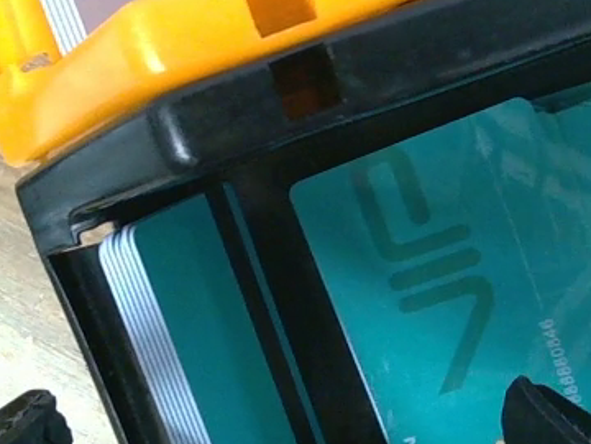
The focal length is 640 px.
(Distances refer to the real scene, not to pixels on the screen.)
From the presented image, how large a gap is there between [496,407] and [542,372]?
0.013 metres

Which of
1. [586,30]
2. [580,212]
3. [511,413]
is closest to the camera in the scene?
[586,30]

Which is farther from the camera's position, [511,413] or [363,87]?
[511,413]

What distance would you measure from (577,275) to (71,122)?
10.7 centimetres

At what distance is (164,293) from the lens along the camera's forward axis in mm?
100

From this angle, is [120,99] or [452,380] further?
[452,380]

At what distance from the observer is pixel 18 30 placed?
0.103 m

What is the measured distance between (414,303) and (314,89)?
0.082 meters

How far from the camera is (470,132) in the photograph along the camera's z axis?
13.4 cm

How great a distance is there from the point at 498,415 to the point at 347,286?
0.044m

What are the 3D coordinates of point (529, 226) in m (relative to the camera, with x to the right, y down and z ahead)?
(0.050, 0.001, 0.138)

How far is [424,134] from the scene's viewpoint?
5.34 inches

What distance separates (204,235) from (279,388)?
0.125 feet

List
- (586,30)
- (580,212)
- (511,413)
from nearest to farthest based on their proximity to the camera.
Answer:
(586,30) < (511,413) < (580,212)

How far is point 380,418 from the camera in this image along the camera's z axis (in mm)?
148

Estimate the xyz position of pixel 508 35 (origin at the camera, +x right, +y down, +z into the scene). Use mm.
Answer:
(23, -20, 70)

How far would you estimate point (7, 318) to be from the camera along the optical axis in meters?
0.155

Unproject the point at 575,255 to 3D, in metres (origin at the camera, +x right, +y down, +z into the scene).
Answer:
(0.060, 0.007, 0.139)

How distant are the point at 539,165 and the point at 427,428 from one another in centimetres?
6.3

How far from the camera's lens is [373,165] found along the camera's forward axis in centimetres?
13.7

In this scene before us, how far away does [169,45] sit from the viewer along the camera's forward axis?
71 millimetres

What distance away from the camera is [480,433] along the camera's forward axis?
0.145 metres

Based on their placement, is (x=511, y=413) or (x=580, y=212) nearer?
(x=511, y=413)
